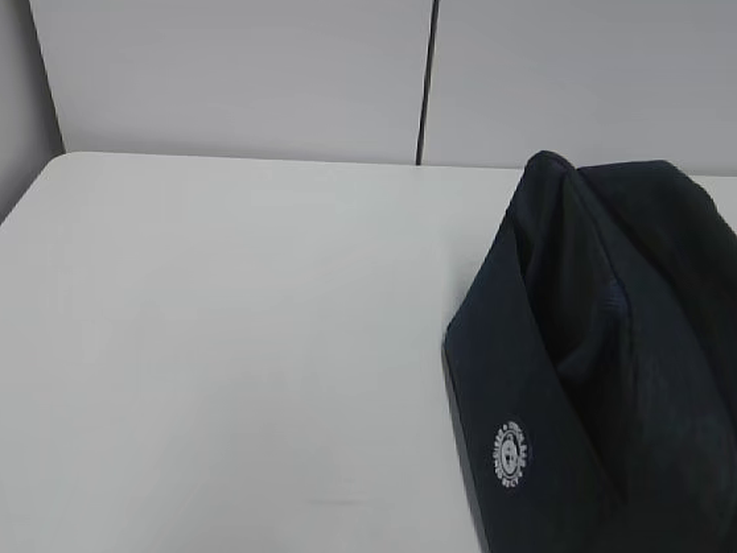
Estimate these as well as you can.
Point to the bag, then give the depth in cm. (616,392), 33 centimetres
